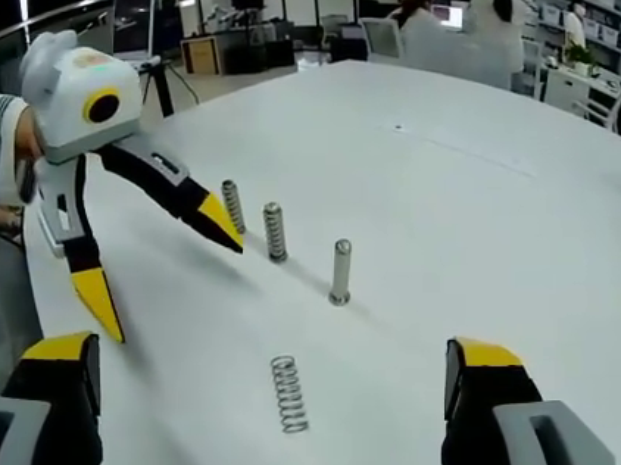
The loose spring at (287, 392) lies at roughly 18.9 centimeters from the camera.
The point at (287, 109) lies at roughly 62.9 centimeters from the camera.
The point at (218, 217) lies at roughly 22.8 centimeters from the camera.
The point at (446, 147) lies at roughly 46.4 centimeters from the camera.
The point at (268, 199) lies at roughly 36.3 centimeters from the camera.
The point at (189, 115) lies at roughly 64.7 centimeters from the camera.
